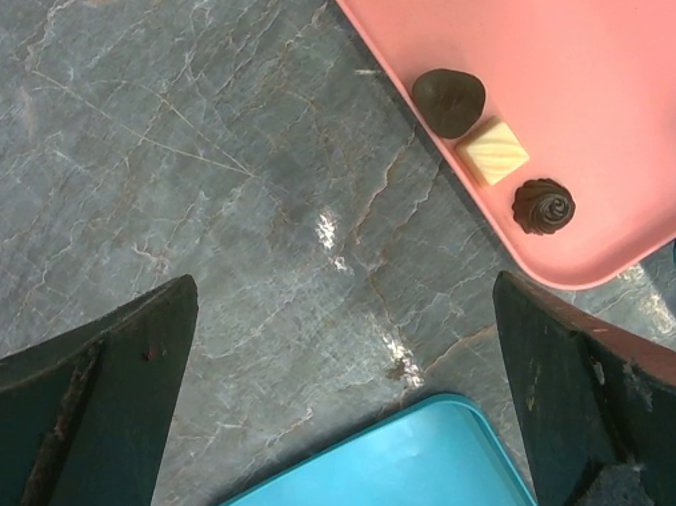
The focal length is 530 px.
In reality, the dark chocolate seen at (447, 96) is 3 cm wide.
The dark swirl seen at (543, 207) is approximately 3 cm in width.
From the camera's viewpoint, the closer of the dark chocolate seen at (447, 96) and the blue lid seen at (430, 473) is the dark chocolate.
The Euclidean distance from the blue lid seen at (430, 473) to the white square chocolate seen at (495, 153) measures 18 cm.
